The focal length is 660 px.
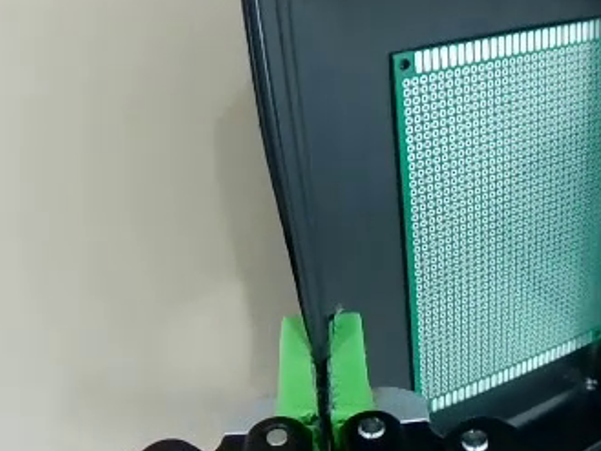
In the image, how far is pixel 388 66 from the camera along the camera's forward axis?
149 millimetres

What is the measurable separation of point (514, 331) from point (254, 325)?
0.082 metres

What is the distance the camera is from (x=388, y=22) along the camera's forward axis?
14.5cm

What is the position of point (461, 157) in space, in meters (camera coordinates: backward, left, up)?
(-0.167, -0.041, 0.017)

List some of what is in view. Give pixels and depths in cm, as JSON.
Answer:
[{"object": "circuit board", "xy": [510, 207], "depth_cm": 17.8}, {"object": "tray", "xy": [269, 79], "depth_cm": 11.7}]

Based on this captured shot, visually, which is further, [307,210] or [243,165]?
[243,165]

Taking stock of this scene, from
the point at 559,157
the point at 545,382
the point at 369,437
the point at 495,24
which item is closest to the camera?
the point at 369,437

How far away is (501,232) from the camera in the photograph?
0.181 meters

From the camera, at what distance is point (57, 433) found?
0.223 metres

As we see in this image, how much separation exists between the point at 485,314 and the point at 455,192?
0.045 meters

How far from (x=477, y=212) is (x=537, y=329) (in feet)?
0.179

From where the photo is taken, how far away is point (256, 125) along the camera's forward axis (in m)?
0.179

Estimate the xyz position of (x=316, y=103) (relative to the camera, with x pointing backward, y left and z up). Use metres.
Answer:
(-0.147, -0.004, 0.027)

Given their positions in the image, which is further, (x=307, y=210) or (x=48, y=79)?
(x=48, y=79)

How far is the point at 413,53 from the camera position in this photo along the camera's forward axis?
5.91 inches

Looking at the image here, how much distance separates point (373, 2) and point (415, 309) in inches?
3.41

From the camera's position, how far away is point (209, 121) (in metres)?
0.177

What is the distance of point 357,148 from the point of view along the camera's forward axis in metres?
0.156
